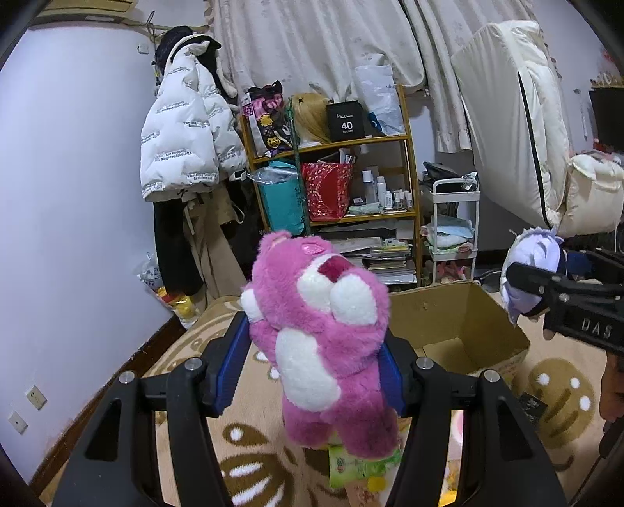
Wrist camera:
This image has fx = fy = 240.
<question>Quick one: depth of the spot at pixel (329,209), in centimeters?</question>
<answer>Looks like 101.9 cm.</answer>
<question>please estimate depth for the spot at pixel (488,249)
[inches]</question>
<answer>Estimated at 45.3 in.</answer>
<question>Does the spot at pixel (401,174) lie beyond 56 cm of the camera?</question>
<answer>yes</answer>
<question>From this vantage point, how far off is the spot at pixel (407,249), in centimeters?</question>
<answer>Maybe 102.8 cm.</answer>
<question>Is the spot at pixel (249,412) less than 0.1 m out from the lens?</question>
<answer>no</answer>
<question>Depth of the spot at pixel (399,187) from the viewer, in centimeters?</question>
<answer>Looks like 111.8 cm.</answer>
